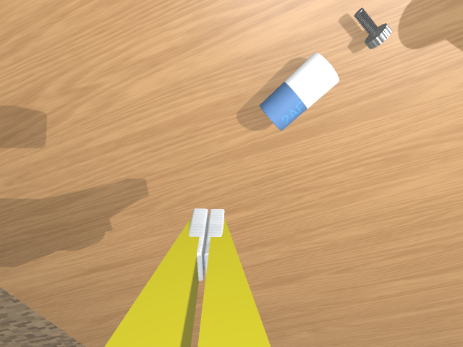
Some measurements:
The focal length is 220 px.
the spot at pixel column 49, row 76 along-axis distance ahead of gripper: 8.5 centimetres
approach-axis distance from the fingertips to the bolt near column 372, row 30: 7.5 centimetres
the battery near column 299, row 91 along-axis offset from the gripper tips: 5.8 centimetres
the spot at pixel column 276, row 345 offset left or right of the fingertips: 9.0 centimetres to the right
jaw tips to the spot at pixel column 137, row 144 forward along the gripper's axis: 8.4 centimetres
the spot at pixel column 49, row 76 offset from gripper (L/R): 12.5 centimetres to the left
